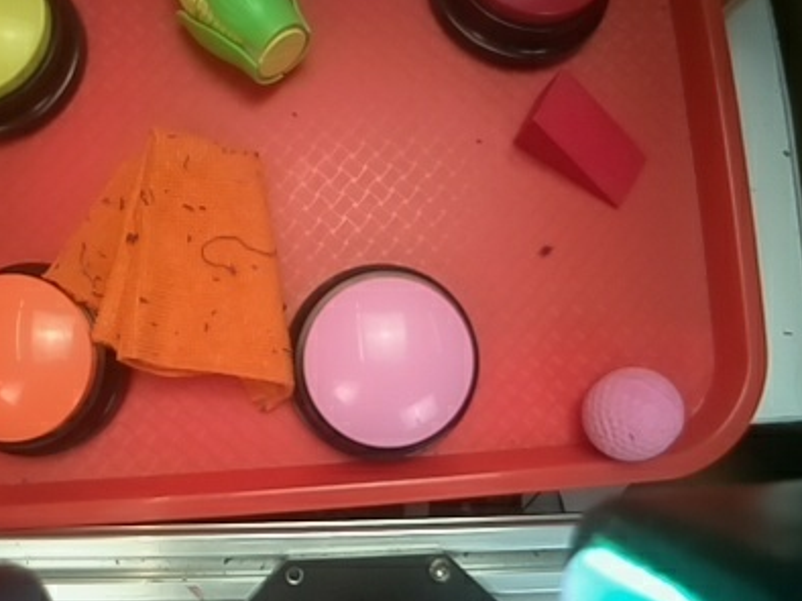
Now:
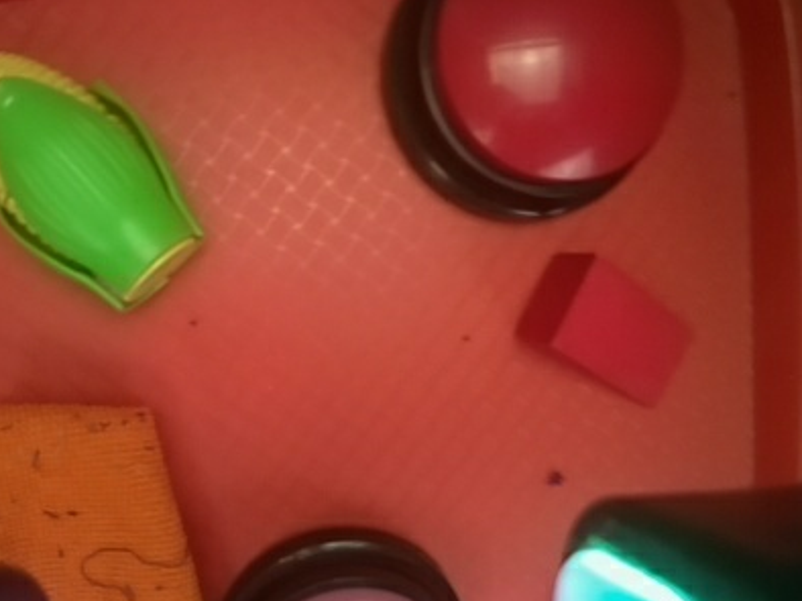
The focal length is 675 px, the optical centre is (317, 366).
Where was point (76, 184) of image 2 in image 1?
out of view
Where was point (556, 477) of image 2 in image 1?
[546, 251]
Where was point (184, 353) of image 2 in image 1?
[286, 133]
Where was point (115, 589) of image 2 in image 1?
[223, 268]
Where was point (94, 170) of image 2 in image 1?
out of view
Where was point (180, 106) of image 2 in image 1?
out of view
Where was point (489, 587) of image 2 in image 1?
[497, 333]
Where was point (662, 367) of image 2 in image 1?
[623, 174]
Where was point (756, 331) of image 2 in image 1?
[696, 164]
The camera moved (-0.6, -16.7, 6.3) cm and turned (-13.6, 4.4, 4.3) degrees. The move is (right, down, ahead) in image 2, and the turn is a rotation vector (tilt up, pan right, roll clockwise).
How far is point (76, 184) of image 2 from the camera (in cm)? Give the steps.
Same point in image 1: out of view, so can't triangulate
Estimated depth ≈ 15.6 cm
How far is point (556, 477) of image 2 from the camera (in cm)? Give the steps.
Same point in image 1: (546, 251)
Lens distortion: small
With the camera's turn undone = (546, 251) rotated by (13.6, -4.4, -4.3) degrees = (488, 64)
Parallax in y = 64 − 477 = -413 px
Pixels from centre = 64 − 366 = -302 px
Depth = (focal length × move down − pixels from centre × move ahead) ÷ parallax = (675 × (-16.7) − (-302) × 6.3) ÷ (-413) = (-11272.5 − (-1902.6)) ÷ (-413) = -9369.9 ÷ (-413) = 22.7 cm
